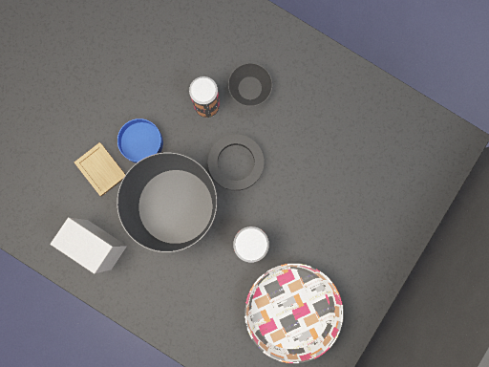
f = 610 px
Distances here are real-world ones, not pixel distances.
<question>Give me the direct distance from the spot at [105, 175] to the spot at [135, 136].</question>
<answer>10.1cm.</answer>
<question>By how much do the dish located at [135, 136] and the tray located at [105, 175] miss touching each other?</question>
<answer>2.2cm.</answer>
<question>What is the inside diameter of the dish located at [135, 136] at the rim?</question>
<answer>8.5cm.</answer>
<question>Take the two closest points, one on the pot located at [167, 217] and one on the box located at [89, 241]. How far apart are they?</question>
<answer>3.7cm.</answer>
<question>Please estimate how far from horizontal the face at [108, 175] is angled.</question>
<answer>1 deg.</answer>
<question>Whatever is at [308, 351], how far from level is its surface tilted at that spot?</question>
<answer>79 deg.</answer>
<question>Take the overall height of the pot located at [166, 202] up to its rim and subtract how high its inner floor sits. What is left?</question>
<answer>15.2cm.</answer>
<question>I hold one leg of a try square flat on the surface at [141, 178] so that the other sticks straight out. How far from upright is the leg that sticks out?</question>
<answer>83 deg.</answer>
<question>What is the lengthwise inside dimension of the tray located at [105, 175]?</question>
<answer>7.3cm.</answer>
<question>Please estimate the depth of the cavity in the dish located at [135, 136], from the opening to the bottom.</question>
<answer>3.2cm.</answer>
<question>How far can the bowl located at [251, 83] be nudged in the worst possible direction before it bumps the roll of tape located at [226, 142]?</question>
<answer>5.9cm.</answer>
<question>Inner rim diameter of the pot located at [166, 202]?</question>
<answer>17.7cm.</answer>
